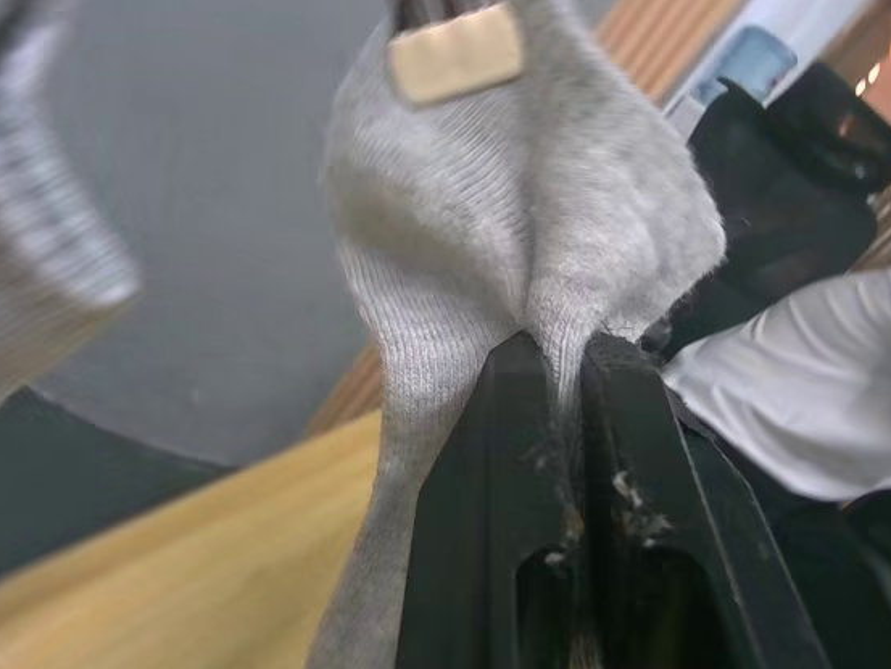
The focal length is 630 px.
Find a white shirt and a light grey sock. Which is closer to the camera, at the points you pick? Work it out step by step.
White shirt: pixel (809, 390), depth ≈ 88.5 cm
Light grey sock: pixel (542, 205), depth ≈ 10.0 cm
Comparison: 10.0 < 88.5
Answer: light grey sock
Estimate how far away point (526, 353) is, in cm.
8.2
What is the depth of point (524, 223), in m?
0.102
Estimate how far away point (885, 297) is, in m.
0.830
